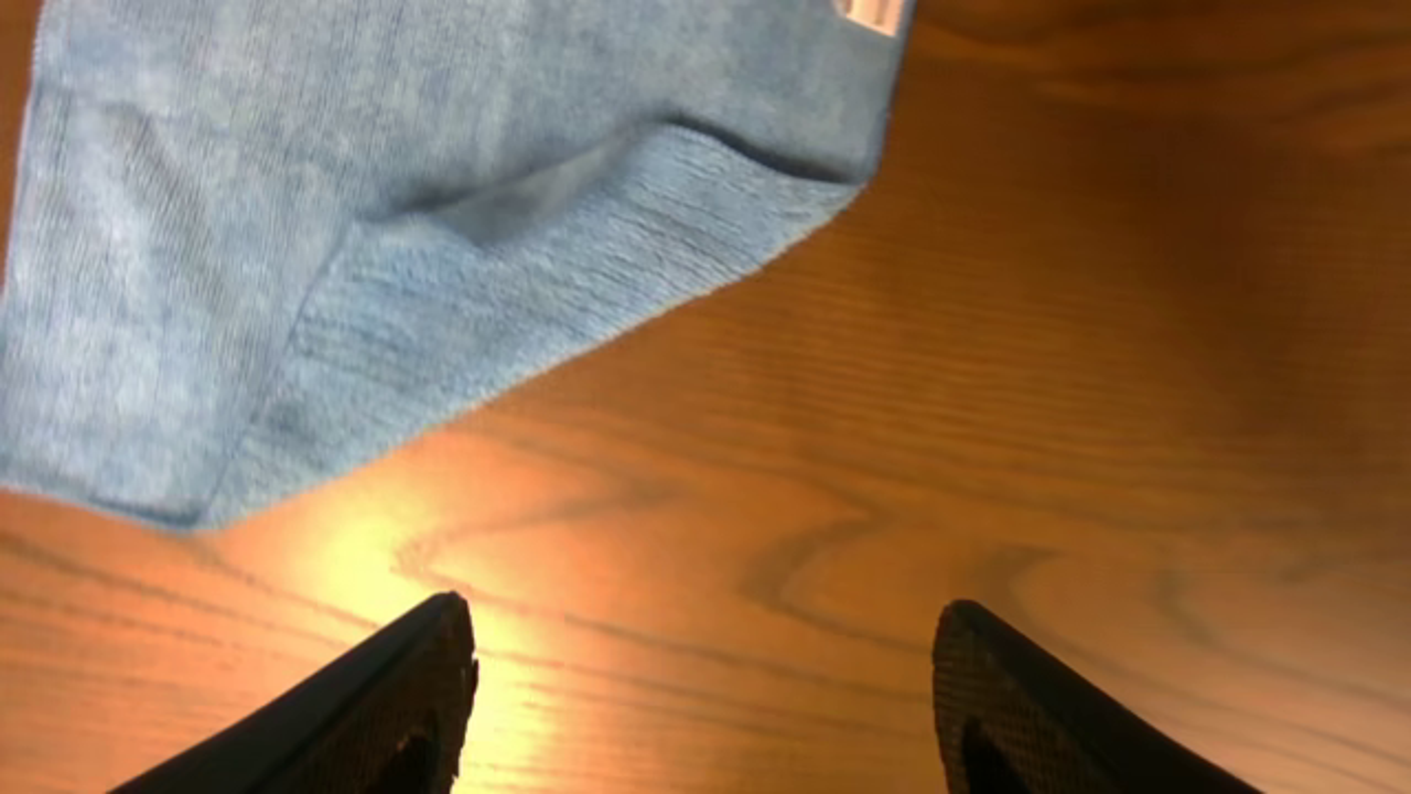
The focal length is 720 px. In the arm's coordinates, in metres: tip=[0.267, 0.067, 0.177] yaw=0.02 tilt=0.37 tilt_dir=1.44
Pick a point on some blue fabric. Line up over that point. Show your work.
Blue fabric: at (369, 197)
Where the gripper would land: (673, 452)
Gap right in the image ≈ -0.116 m
Gap up in the image ≈ 0.098 m
Image right, in the arm's axes = (cos(yaw), sin(yaw)) = (cos(0.02), sin(0.02)) = (1.000, 0.020)
Image up, in the arm's axes = (-sin(yaw), cos(yaw)) = (-0.020, 1.000)
Move = gap right × image right + gap up × image up = -0.116 × (1.000, 0.020) + 0.098 × (-0.020, 1.000) = (-0.118, 0.096) m
Target = tip + move = (0.267, 0.067) + (-0.118, 0.096) = (0.149, 0.163) m
Distance to move = √((-0.118)² + 0.096²) = 0.152 m
Lined up before the move (within 0.02 m)? 0.152 ≥ 0.02, so no
